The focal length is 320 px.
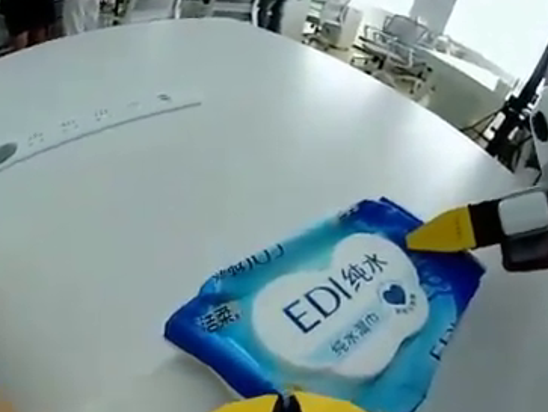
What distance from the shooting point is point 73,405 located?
0.391 feet

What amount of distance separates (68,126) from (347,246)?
0.33m

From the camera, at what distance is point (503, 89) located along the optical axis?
142.3cm

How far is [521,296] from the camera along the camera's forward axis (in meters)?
0.24

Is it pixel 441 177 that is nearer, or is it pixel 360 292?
pixel 360 292

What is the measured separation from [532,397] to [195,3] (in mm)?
3138

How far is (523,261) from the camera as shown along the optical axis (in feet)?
0.52

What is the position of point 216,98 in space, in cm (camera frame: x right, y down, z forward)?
(-7.4, -14.1, 39.6)

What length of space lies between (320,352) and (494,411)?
15.5 cm

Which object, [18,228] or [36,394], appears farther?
[18,228]

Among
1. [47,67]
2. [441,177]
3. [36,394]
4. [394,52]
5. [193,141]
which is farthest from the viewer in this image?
[394,52]

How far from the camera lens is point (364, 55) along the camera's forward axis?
379.5 centimetres

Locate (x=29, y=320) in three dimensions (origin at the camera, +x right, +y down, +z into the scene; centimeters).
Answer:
(-15.4, 6.3, 14.6)

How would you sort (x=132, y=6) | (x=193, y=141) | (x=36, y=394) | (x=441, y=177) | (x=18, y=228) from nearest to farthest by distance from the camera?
(x=36, y=394) → (x=18, y=228) → (x=193, y=141) → (x=441, y=177) → (x=132, y=6)

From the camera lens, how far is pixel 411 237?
195 mm

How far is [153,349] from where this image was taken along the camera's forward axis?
0.16 m

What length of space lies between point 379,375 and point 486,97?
1.99 meters

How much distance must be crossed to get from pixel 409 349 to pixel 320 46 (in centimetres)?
443.8

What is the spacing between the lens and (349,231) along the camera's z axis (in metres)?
0.20

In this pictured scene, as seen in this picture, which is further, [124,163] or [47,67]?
[47,67]

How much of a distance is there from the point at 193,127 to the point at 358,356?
282 millimetres

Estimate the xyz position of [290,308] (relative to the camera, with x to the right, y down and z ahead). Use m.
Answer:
(0.008, 0.050, 0.152)

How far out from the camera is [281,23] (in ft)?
11.14
